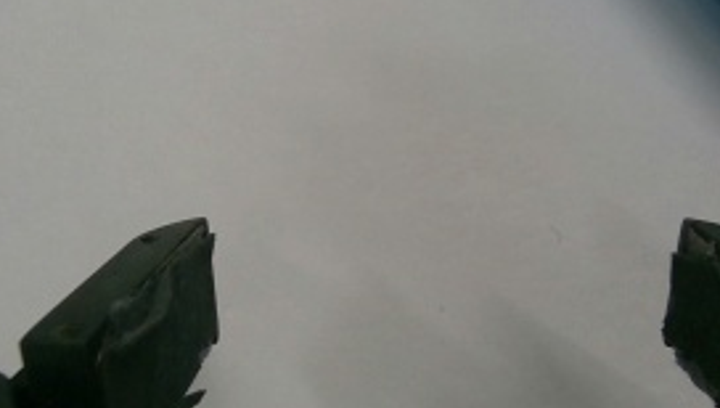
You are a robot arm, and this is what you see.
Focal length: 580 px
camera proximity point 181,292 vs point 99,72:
point 181,292
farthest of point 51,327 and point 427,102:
point 427,102
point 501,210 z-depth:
14.4 centimetres
